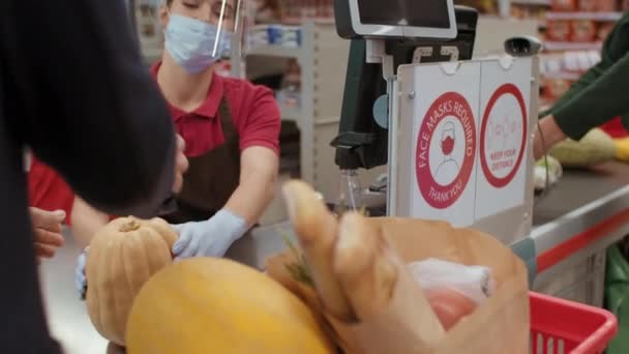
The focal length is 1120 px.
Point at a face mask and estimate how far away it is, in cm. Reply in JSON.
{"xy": [193, 42], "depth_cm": 249.0}
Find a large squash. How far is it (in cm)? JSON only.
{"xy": [123, 269], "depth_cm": 171.3}
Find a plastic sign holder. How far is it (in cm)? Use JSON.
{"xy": [465, 144], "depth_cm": 222.2}
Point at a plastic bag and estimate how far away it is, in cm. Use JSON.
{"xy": [454, 278], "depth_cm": 160.2}
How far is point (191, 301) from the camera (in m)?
1.492
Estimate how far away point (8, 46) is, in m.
1.327
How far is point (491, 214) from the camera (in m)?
2.375
